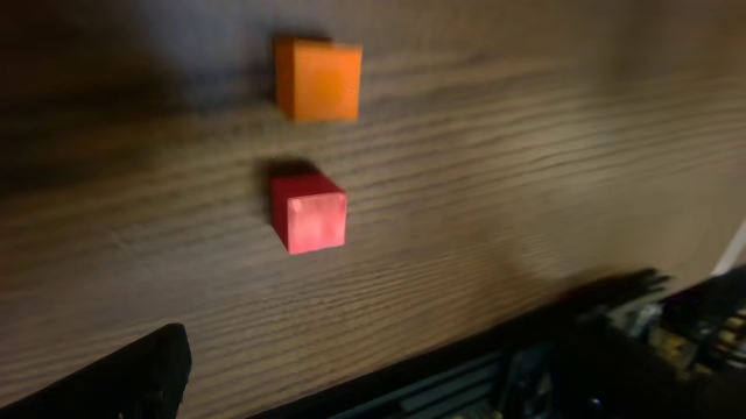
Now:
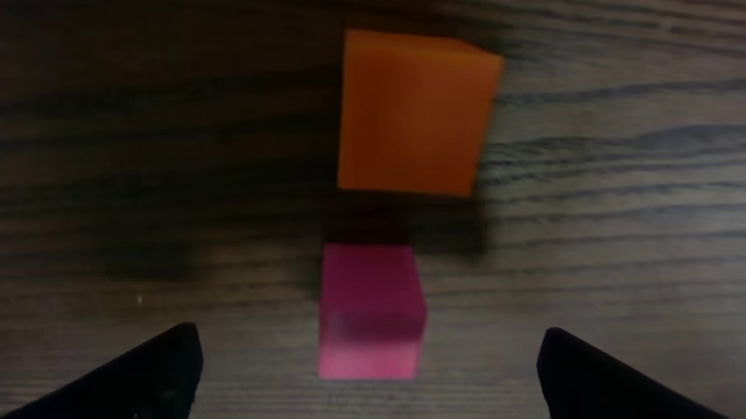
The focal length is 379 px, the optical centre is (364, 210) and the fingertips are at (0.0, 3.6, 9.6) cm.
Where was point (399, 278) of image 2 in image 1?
[323, 183]
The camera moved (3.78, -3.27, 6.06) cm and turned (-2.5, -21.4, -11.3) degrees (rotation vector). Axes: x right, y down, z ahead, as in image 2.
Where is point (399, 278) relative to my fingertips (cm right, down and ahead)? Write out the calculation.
In image 1: (323, 183)
Lens distortion: small
Without the rotation = (323, 183) rotated by (2.5, 21.4, 11.3) degrees = (475, 172)
Parallax in y = 172 - 278 = -106 px
Pixels from centre = 172 - 210 = -38 px
Depth = (focal length * move down - pixels from centre * move ahead) / parallax = (379 * (-3.27) - (-38) * 6.06) / (-106) = (-1239.33 - (-230.28)) / (-106) = -1009.05 / (-106) = 9.5 cm
Right of the camera = (x - centre x) * depth / focal length = (399 - 364) * 9.5 / 379 = 0.9 cm
Down from the camera = (y - centre y) * depth / focal length = (278 - 210) * 9.5 / 379 = 1.7 cm
From the fingertips = (right, down, depth) - fingertips = (0.9, 1.7, 9.5) - (0.0, 3.6, 9.6) = (0.9, -1.9, -0.1) cm
Between the fingers? maybe
